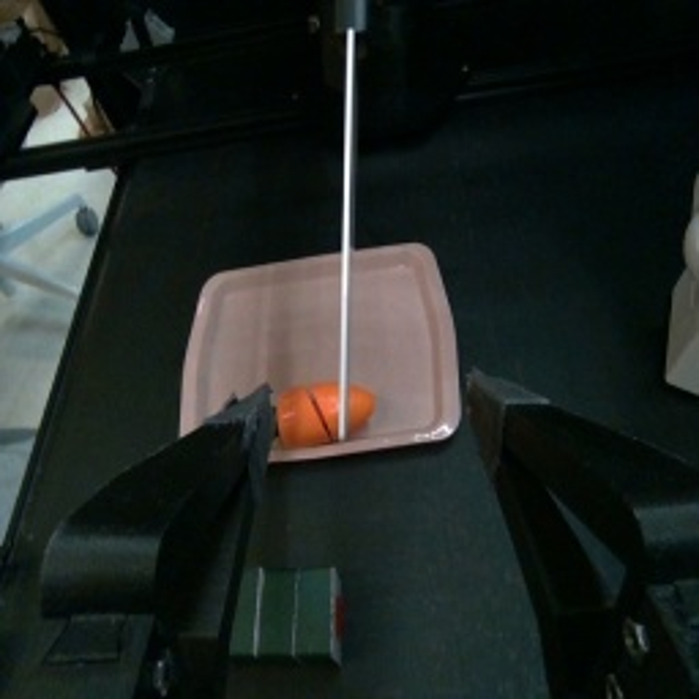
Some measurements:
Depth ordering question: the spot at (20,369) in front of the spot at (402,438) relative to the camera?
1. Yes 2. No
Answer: 2
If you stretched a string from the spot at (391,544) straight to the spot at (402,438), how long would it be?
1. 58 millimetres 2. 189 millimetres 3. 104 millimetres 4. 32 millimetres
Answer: 1
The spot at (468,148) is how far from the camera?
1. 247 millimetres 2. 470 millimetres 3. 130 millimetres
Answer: 2
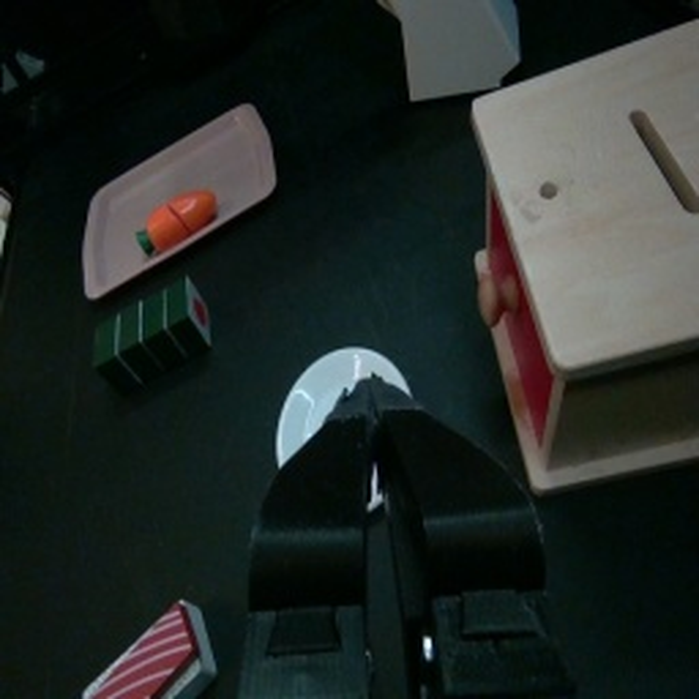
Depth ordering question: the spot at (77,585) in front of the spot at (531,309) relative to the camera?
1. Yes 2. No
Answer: 2
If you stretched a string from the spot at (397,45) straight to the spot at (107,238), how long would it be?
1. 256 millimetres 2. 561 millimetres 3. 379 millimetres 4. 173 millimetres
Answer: 3
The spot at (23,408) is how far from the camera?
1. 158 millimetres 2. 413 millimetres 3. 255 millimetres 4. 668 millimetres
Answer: 2
